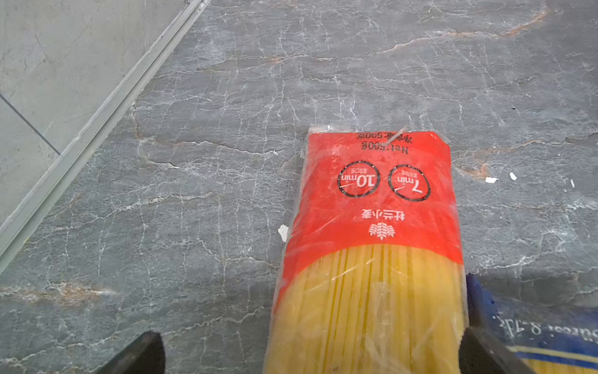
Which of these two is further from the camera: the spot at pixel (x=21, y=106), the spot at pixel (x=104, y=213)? The more distant is the spot at pixel (x=21, y=106).
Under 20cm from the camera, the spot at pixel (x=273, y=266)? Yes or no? yes
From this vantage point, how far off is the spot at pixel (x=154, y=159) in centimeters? 21.4cm or so.
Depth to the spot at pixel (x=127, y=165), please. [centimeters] I'd estimate 21.4cm.
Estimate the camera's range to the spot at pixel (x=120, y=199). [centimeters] Close to 19.8cm.
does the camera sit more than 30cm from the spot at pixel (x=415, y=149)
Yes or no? no
